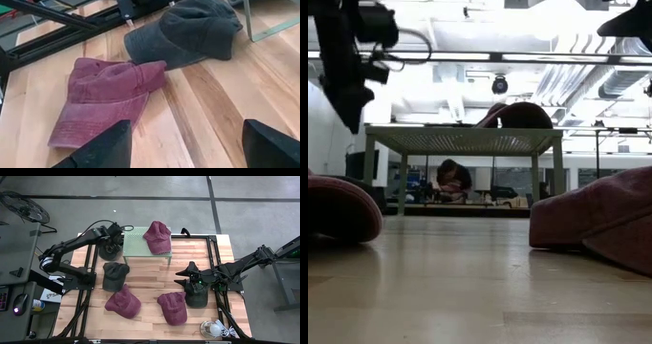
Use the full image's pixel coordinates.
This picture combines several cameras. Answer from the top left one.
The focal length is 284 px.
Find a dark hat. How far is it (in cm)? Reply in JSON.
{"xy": [185, 29], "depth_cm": 49.4}
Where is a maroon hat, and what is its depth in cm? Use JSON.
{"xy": [102, 94], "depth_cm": 43.6}
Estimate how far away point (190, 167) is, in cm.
36.5
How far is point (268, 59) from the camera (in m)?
0.46
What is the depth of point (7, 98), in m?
0.60
